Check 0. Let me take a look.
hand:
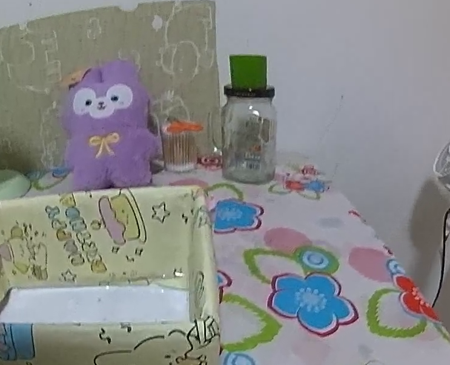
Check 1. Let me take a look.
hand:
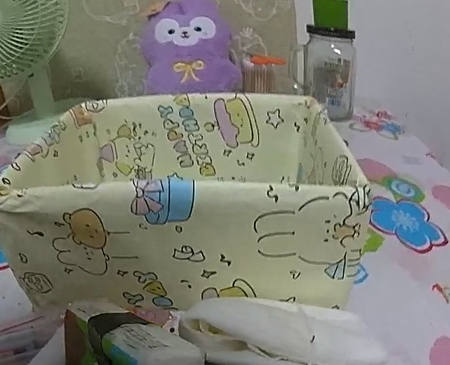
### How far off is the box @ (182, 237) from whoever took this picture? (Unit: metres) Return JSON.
{"estimate_m": 0.172}

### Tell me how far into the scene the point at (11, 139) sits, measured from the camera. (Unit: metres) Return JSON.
{"estimate_m": 0.522}

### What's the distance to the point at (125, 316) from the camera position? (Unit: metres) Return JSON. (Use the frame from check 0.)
{"estimate_m": 0.265}

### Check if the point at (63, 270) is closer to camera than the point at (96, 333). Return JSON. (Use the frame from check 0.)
{"estimate": false}

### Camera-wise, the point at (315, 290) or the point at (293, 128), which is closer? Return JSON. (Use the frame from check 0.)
{"estimate": "point at (315, 290)"}

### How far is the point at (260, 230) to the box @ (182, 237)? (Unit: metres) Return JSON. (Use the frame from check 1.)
{"estimate_m": 0.036}

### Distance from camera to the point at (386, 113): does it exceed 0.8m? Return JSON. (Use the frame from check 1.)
{"estimate": false}

